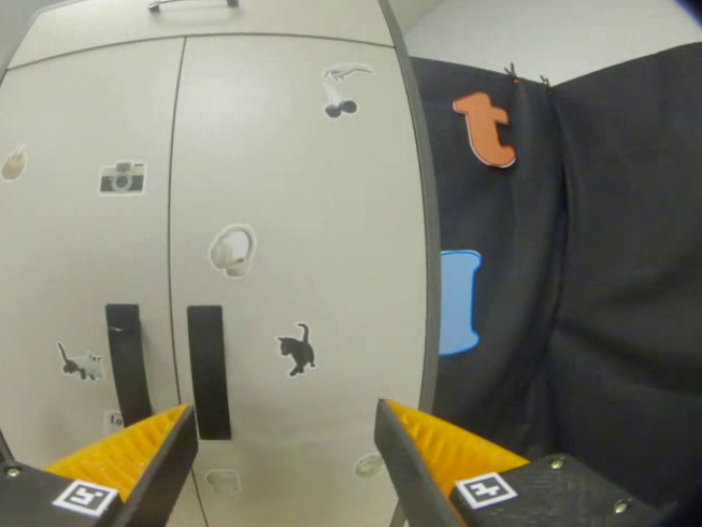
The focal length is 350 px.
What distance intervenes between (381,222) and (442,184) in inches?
31.53

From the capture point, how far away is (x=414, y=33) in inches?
46.53

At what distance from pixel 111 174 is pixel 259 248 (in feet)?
0.568

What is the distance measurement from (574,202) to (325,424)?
3.753 ft

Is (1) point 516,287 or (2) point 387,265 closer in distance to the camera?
(2) point 387,265

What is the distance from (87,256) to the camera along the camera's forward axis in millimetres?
255

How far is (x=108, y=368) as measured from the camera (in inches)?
10.11

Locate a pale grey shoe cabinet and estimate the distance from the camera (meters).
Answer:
(290, 226), 0.320 meters

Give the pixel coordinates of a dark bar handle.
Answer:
[194, 2]

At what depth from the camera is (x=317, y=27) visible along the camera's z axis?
344mm

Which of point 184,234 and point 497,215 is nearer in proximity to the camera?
point 184,234

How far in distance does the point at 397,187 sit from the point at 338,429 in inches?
11.76

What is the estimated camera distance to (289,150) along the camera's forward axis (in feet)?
1.059

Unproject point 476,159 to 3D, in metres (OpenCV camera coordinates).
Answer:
(0.438, -0.388, 1.066)

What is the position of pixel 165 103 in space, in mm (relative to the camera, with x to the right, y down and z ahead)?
(-183, -192, 283)

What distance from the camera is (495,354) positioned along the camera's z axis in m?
1.043

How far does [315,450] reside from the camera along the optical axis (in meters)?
0.326

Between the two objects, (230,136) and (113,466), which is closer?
(113,466)

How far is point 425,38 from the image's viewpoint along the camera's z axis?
115.2 centimetres
